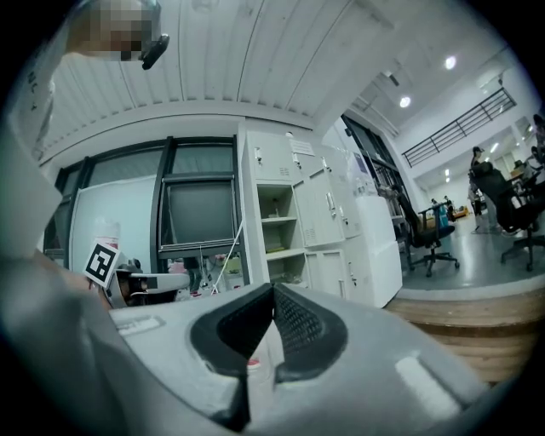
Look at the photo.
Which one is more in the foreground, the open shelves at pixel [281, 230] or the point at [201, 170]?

the open shelves at pixel [281, 230]

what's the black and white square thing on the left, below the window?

It's a printed fiducial marker, like an ArUco tag.

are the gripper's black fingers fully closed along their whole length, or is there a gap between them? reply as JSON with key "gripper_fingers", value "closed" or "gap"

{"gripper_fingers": "gap"}

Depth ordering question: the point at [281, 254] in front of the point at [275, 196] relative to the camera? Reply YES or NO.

YES

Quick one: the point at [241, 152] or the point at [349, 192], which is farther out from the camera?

the point at [241, 152]

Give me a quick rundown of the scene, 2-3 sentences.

It's a bright indoor workspace with a white ribbed ceiling, dark-framed windows and a bank of white cabinets. A gripper with black textured fingers fills the bottom of the view, and a person with a blurred face is at the upper left. On the right, the room opens out to an office area with rolling chairs and a railing higher up.

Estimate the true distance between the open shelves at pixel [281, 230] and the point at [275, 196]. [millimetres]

303 mm

